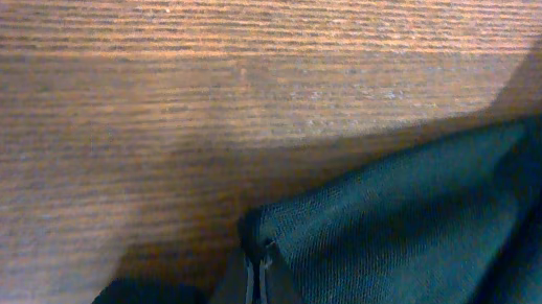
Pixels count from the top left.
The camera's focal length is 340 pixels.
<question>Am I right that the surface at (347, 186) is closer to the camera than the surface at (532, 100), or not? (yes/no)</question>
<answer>yes</answer>
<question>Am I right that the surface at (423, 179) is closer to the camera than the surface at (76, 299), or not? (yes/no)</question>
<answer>no</answer>
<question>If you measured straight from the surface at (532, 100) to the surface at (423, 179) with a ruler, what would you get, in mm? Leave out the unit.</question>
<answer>66</answer>
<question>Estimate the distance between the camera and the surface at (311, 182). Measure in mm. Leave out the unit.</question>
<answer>118</answer>
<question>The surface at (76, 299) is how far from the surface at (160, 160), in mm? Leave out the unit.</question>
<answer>47</answer>
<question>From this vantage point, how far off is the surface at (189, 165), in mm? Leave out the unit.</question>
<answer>108</answer>
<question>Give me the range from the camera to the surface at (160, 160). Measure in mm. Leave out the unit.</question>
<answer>105</answer>
